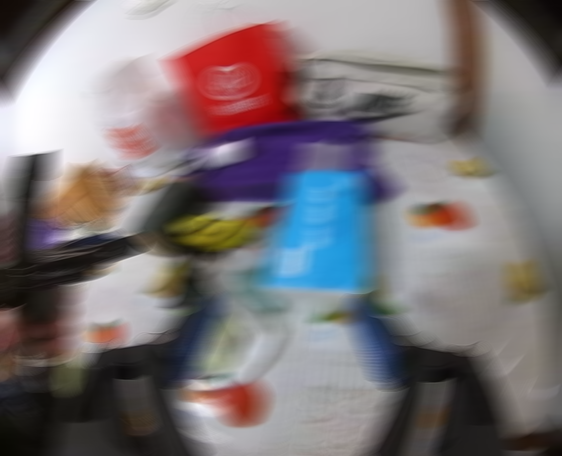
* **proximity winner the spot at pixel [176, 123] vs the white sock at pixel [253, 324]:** the white sock at pixel [253, 324]
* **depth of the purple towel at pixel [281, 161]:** 38.2 cm
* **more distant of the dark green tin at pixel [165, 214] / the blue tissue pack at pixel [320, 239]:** the dark green tin
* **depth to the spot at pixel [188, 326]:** 7.8 cm
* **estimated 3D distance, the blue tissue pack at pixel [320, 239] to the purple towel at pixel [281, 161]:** 23.9 cm
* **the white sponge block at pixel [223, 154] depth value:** 40.0 cm
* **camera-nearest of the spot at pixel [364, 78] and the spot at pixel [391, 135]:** the spot at pixel [364, 78]
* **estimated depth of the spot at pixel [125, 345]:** 22.5 cm
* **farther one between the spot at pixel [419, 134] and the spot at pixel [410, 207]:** the spot at pixel [419, 134]
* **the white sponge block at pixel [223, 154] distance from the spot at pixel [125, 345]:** 38.7 cm
